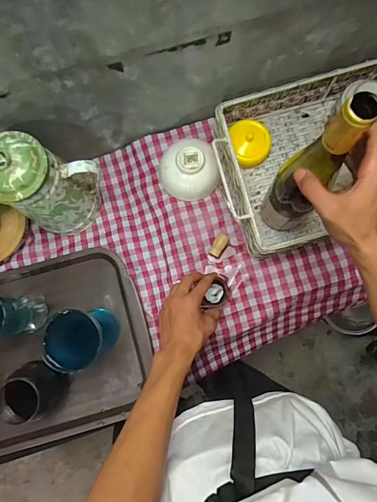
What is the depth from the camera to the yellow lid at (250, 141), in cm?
57.2
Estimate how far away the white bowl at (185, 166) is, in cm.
56.6
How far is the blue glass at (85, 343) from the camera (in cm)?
53.7
